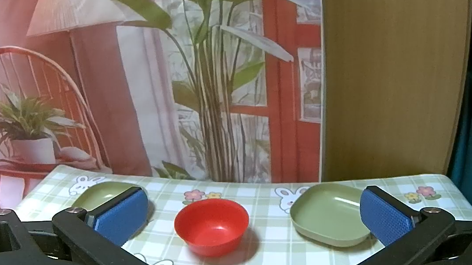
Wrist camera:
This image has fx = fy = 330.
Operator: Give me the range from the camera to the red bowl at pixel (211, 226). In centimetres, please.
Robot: Around 52.7 cm.
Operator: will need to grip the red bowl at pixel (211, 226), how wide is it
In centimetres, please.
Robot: 11.4 cm
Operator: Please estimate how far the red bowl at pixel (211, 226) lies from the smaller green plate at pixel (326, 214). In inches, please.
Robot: Best guess: 7.9 in.
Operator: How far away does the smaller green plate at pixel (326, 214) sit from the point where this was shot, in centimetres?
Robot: Its depth is about 55.4 cm.
